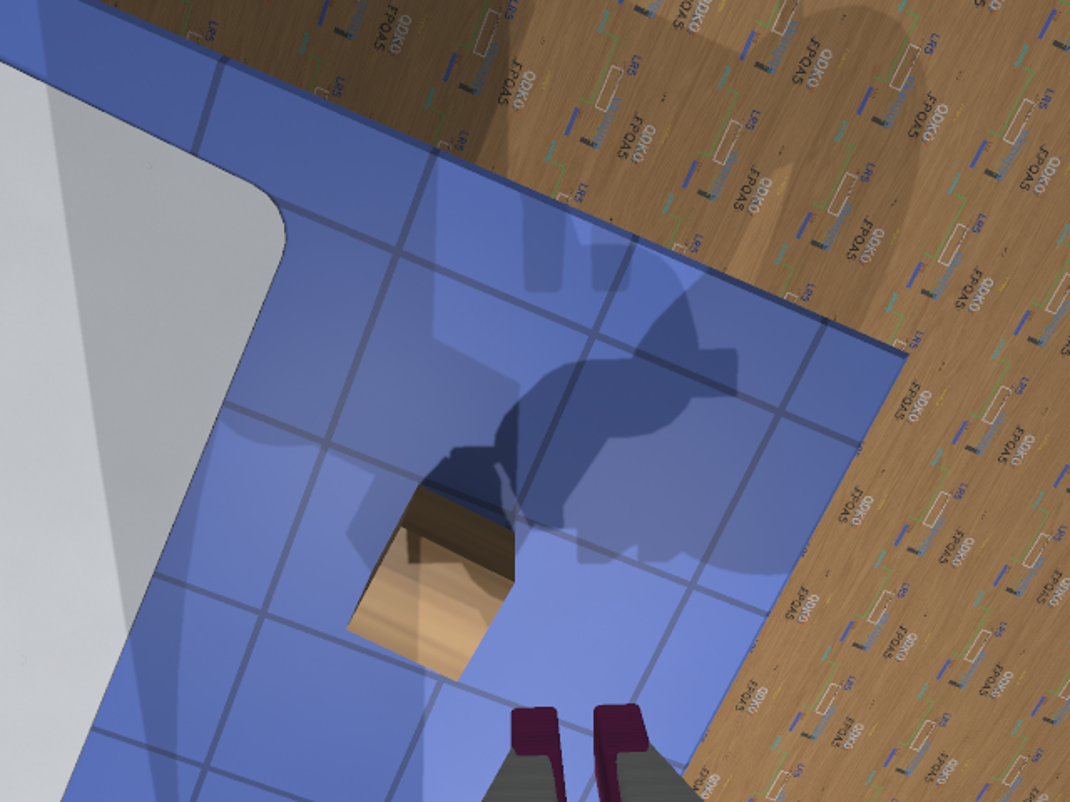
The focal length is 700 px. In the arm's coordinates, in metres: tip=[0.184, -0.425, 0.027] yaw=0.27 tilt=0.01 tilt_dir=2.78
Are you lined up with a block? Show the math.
Block: at (437, 583)
Spot straight below the gripper: (557, 587)
Gap right in the picture ~ -0.029 m
Gap up in the picture ~ 0.017 m
Picture right, in the arm's axes = (cos(yaw), sin(yaw)) = (cos(0.27), sin(0.27)) = (0.964, 0.267)
Picture up, in the arm's axes = (-sin(yaw), cos(yaw)) = (-0.267, 0.964)
Move = gap right * picture right + gap up * picture up = -0.029 * (0.964, 0.267) + 0.017 * (-0.267, 0.964) = (-0.032, 0.009) m
Goal = tip + move = (0.184, -0.425) + (-0.032, 0.009) = (0.152, -0.416) m
Length of the move = sqrt((-0.032)**2 + 0.009**2) = 0.033 m
Lined up (within 0.02 m)? 0.033 >= 0.02, so no
